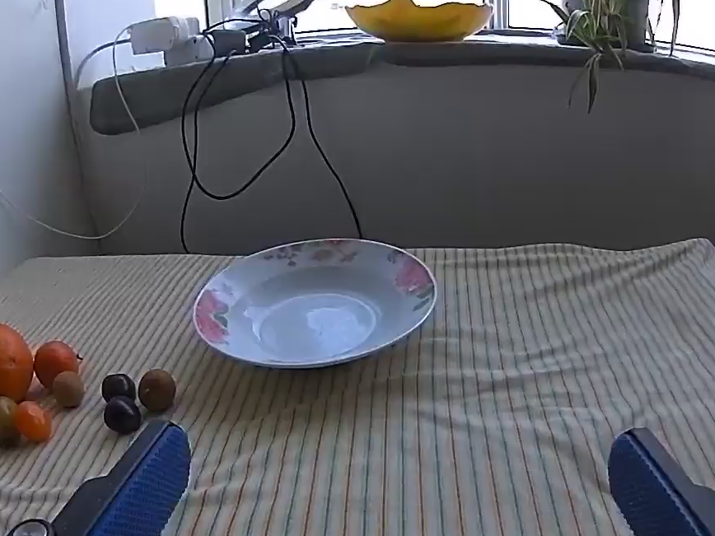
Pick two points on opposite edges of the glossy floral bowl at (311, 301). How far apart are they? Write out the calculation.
Physical size ≈ 17.6 cm
Edge pixels: (194, 326), (435, 281)
Size in the image = √((435 - 194)² + (326 - 281)²) = 245 px
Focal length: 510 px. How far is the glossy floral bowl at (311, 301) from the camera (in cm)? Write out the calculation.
Distance = focal length × physical size / size in the image = 510 × 17.6 / 245 = 36.6 cm
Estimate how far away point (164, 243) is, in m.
0.702
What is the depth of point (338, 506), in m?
0.233
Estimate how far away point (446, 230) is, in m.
0.681
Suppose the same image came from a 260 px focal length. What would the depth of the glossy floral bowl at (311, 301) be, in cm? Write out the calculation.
Distance = focal length × physical size / size in the image = 260 × 17.6 / 245 = 18.7 cm
